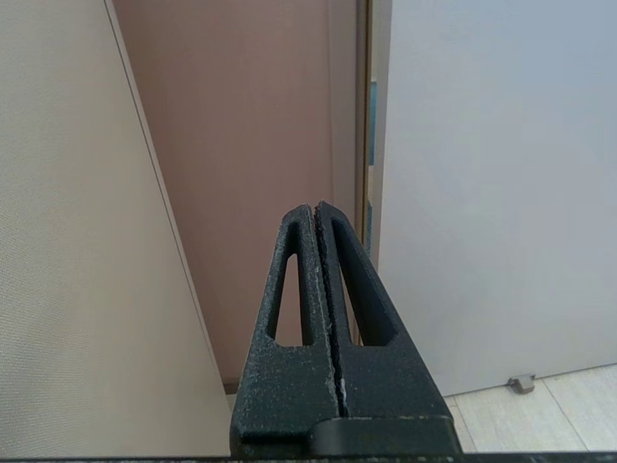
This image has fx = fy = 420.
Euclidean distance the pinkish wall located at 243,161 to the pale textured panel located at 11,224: 43.0 centimetres
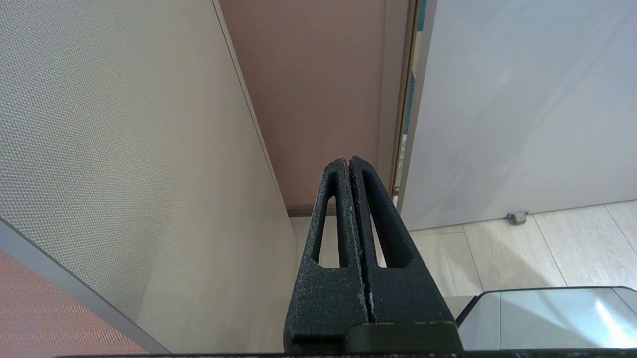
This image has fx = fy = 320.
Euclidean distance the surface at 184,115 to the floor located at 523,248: 85.0 centimetres
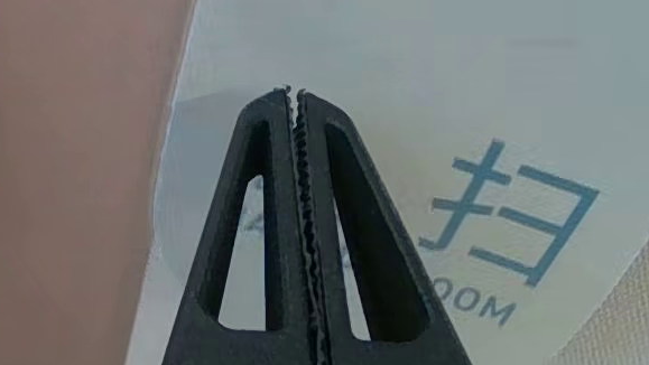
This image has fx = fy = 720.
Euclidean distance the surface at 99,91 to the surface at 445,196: 23.6 centimetres
